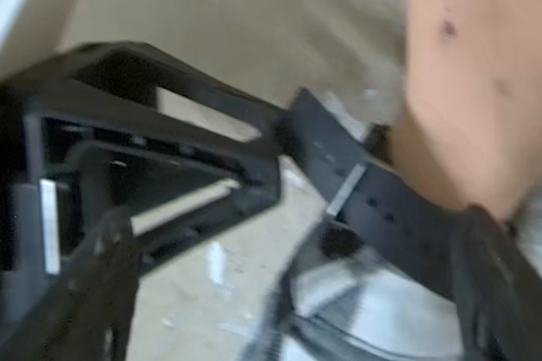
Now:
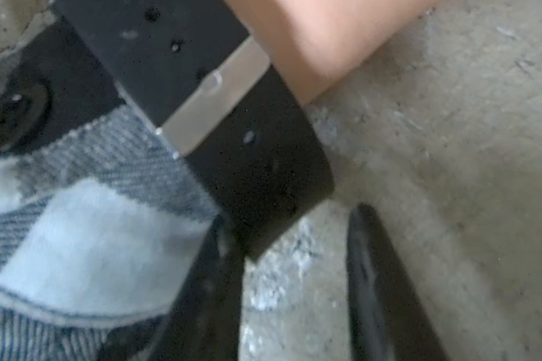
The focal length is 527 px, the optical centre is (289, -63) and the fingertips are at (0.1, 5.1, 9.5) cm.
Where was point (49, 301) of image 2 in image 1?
[379, 344]
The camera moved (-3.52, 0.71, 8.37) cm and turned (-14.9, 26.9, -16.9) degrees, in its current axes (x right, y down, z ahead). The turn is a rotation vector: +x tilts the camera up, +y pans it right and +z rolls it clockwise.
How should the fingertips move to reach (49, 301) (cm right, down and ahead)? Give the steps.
Same point in image 1: (379, 344)
Lens distortion: small, but non-square pixels can throw off triangulation
Depth by eye ≈ 8.1 cm
Right of the camera ≈ -3.7 cm
Down from the camera ≈ 5.2 cm
Offset = (right, down, depth) - fingertips = (-3.7, 5.2, 8.1) - (0.1, 5.1, 9.5) = (-3.8, 0.1, -1.4) cm
If I closed now, would that point be between the fingertips? maybe
